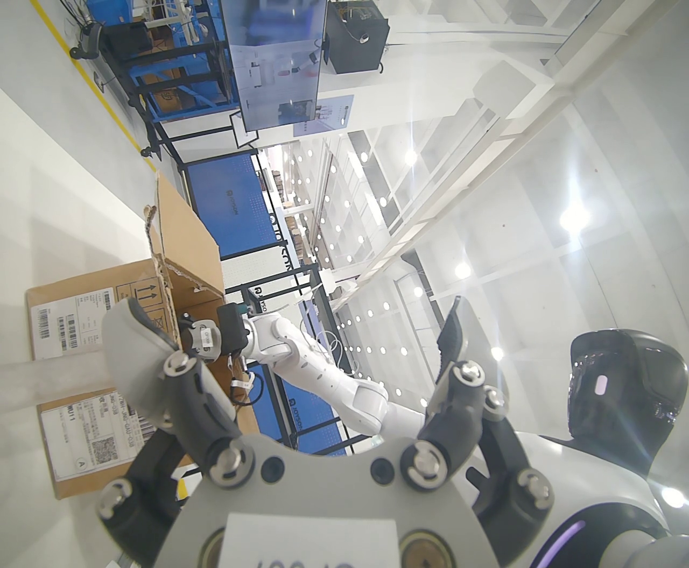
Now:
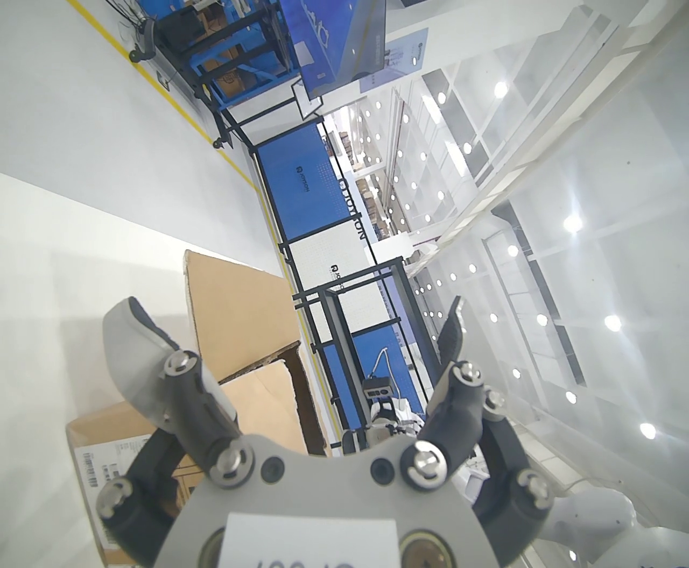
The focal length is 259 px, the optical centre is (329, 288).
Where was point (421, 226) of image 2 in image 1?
[343, 264]
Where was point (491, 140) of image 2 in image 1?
[402, 198]
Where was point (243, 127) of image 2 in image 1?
[175, 143]
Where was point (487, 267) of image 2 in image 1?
[398, 305]
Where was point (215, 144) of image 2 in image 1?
[143, 152]
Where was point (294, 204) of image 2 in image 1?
[221, 225]
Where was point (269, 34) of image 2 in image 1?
[214, 65]
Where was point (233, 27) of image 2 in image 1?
[179, 51]
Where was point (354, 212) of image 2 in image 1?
[281, 240]
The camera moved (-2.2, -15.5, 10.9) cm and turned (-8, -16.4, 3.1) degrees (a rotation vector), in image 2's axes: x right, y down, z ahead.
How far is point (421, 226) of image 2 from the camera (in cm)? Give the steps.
Same point in image 1: (343, 264)
Lens distortion: small
With the camera's turn undone = (343, 264) rotated by (8, 16.4, -3.1) degrees = (420, 221)
Shift in y = 221 - 226 = -5 px, too small to triangulate
Estimated depth: about 559.4 cm
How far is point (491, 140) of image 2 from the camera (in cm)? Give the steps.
Same point in image 1: (402, 198)
Lens distortion: too large to triangulate
Estimated depth: about 450.6 cm
